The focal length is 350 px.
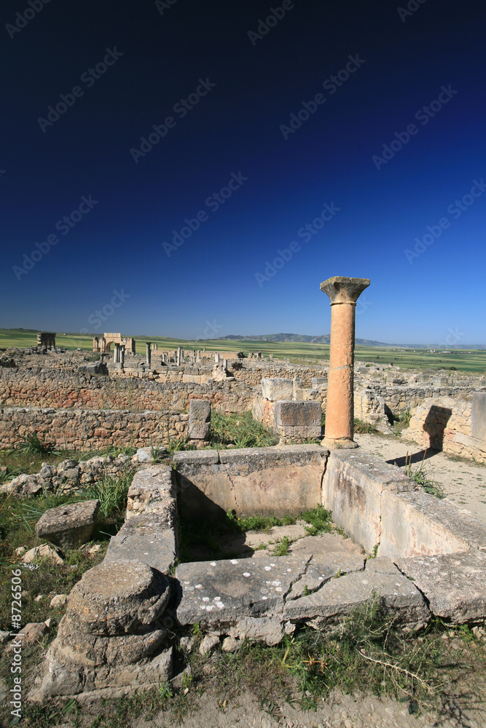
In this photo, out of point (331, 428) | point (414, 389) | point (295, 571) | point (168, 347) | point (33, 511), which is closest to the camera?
point (295, 571)

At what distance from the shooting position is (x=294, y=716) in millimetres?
2049

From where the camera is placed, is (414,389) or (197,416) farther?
(414,389)

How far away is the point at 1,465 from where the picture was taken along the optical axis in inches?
280

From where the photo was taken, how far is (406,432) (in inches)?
439

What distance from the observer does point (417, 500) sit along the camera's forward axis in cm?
388

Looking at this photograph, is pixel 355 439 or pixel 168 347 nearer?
pixel 355 439

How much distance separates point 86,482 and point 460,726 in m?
5.33

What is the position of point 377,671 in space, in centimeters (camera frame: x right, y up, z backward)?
(86, -196, -224)

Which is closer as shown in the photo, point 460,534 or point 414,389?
point 460,534

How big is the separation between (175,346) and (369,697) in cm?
7403

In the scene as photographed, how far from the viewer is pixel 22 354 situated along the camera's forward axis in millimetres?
24625

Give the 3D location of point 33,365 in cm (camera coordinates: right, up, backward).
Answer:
(-1186, -6, -2002)

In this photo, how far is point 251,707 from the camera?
2.09 meters

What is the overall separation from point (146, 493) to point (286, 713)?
2.67m

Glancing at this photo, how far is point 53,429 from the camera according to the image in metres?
8.23

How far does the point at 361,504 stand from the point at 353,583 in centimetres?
203

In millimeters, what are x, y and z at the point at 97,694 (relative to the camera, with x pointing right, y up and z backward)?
(-868, -1972, -2102)

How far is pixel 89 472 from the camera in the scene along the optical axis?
19.1 feet

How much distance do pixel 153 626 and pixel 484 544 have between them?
9.23 ft

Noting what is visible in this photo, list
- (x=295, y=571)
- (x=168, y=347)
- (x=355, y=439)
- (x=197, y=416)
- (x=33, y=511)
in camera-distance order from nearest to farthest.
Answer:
(x=295, y=571) < (x=33, y=511) < (x=197, y=416) < (x=355, y=439) < (x=168, y=347)

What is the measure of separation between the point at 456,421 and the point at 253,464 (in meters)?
6.92

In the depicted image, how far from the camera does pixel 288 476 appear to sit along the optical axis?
5.50 m
